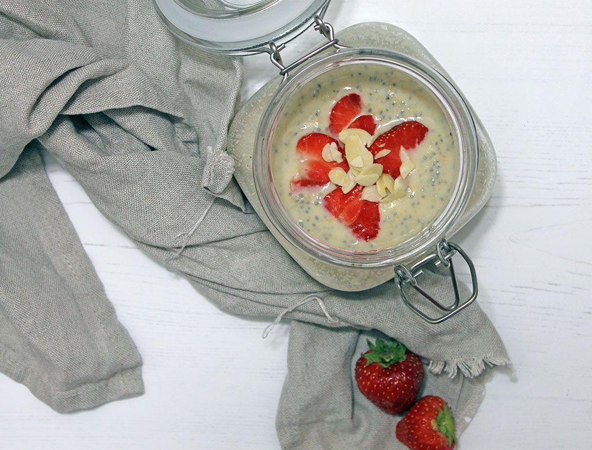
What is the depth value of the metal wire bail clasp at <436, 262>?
454 millimetres.

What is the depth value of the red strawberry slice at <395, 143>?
452 millimetres.

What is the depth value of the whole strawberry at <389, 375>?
492 millimetres.

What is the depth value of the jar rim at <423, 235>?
455 millimetres.

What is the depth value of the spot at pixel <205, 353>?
520 millimetres.

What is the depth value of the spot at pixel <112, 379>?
513 millimetres.

